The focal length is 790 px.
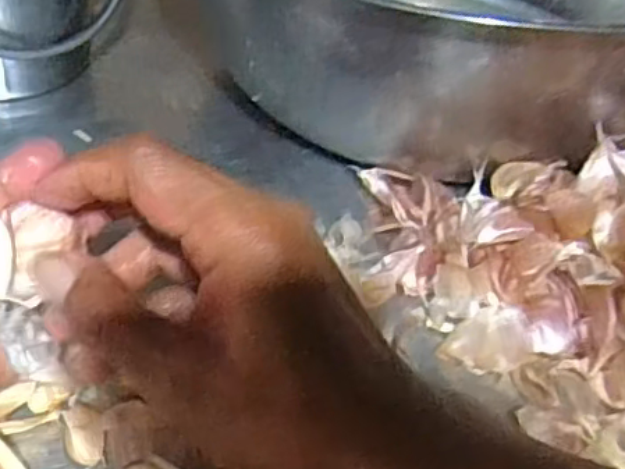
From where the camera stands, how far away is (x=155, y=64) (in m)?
0.508

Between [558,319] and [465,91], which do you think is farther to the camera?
[465,91]

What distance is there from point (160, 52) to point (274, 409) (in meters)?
0.354

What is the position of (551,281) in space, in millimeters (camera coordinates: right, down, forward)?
(101, 21, 352)

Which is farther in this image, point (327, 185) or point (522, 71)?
point (327, 185)

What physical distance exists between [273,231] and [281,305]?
0.021 metres

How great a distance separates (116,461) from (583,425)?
0.588 ft

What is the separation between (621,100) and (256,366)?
0.261 metres

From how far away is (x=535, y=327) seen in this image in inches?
13.31

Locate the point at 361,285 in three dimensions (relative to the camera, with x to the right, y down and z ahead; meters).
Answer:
(0.021, 0.024, 0.363)

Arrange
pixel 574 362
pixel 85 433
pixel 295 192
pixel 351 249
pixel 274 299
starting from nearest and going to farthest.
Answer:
pixel 274 299 → pixel 85 433 → pixel 574 362 → pixel 351 249 → pixel 295 192

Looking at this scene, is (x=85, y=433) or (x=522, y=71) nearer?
(x=85, y=433)

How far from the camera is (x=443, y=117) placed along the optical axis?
406mm

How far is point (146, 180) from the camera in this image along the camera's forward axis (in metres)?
0.230

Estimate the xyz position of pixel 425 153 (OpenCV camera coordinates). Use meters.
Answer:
(0.056, -0.040, 0.413)

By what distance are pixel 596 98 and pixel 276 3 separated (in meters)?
0.164

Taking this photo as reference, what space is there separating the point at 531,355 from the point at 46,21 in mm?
316

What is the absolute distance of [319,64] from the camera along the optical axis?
0.422 metres

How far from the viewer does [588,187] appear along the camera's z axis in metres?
0.359

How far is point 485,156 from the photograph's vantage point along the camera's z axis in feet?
1.308

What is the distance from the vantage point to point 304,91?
1.405 ft

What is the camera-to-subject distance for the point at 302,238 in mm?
229

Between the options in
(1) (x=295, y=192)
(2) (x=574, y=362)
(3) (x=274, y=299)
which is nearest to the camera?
(3) (x=274, y=299)
